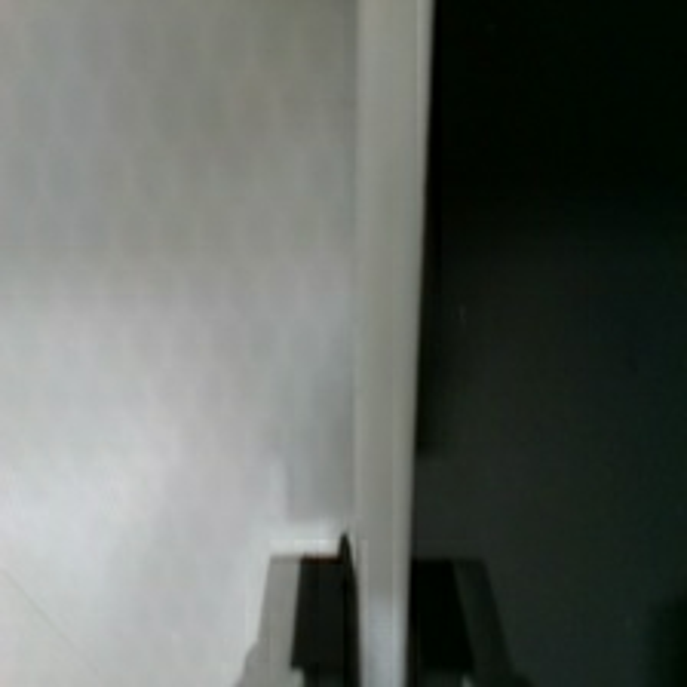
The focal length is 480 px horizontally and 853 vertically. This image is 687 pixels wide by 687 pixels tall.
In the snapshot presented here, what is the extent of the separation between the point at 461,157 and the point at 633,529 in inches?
2.37

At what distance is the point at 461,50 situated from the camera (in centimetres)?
7.9

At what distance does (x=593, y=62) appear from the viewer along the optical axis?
3.15 inches

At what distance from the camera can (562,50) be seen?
0.079 m

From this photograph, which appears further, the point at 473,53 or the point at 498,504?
the point at 498,504

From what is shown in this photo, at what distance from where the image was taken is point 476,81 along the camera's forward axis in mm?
80

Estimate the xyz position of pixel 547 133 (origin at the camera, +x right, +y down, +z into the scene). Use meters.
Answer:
(0.034, -0.020, 0.083)

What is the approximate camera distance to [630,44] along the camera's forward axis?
0.079 m

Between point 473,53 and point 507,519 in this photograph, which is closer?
point 473,53

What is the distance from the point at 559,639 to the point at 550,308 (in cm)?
4.6

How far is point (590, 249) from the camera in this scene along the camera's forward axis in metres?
0.088

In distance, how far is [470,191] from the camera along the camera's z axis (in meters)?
0.085

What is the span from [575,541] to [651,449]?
18 millimetres

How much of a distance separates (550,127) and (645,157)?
1.7 cm

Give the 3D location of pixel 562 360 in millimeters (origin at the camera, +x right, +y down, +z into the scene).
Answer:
(41, 2, 93)

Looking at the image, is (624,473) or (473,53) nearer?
(473,53)

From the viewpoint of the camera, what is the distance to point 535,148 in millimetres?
83

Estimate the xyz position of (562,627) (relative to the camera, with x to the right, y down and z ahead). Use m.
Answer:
(0.048, 0.036, 0.108)

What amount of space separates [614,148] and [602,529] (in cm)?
4.6

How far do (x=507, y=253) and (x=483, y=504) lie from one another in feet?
0.101

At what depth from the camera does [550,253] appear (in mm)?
88
